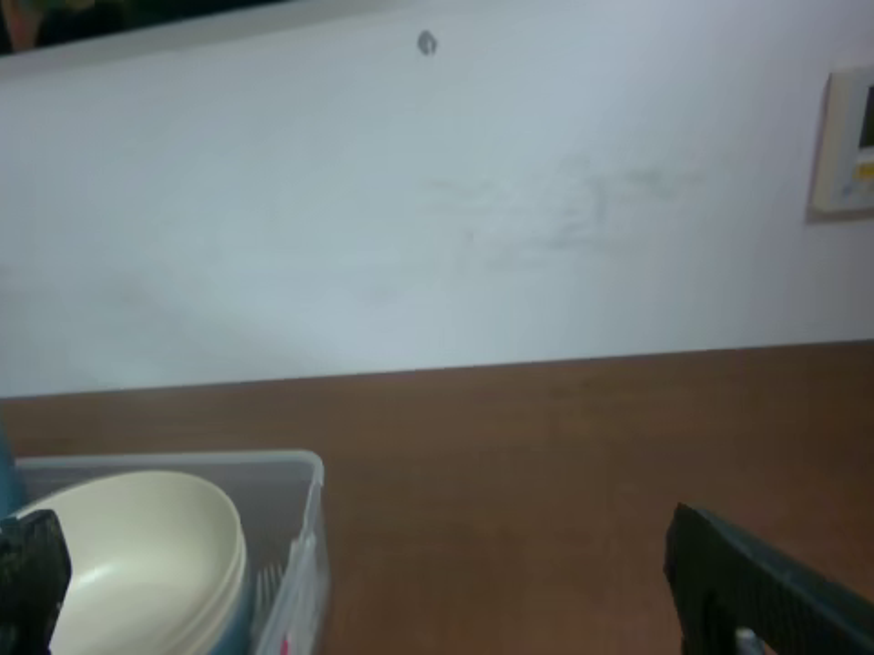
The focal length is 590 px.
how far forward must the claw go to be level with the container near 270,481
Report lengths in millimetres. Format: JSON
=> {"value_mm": 231}
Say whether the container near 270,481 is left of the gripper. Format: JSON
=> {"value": true}
